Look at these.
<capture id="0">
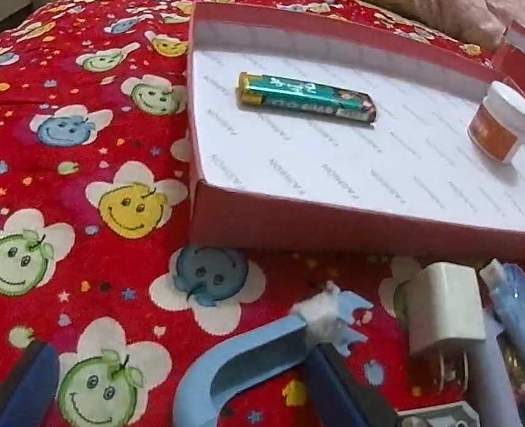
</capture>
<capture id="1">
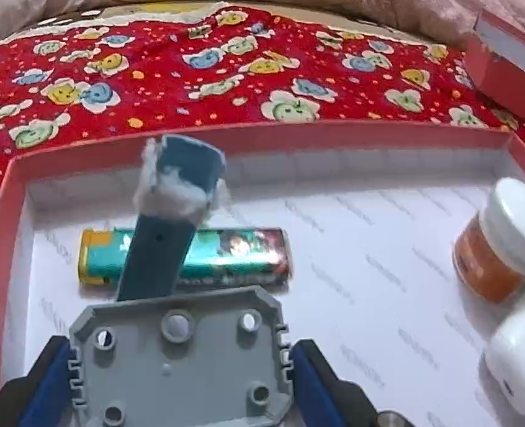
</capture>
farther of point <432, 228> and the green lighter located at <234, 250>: point <432, 228>
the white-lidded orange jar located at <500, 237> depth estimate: 13.6 cm
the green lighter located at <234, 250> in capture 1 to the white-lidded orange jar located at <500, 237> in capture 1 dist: 11.1 cm
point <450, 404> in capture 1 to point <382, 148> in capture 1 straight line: 12.0 cm
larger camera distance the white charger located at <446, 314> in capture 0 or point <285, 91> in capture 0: point <285, 91> in capture 0
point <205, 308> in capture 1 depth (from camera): 11.5 cm
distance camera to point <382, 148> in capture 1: 18.3 cm
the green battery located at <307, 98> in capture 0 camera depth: 20.0 cm
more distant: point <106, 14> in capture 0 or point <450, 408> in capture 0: point <106, 14> in capture 0
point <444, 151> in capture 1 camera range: 19.6 cm
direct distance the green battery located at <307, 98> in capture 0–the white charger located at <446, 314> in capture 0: 13.1 cm
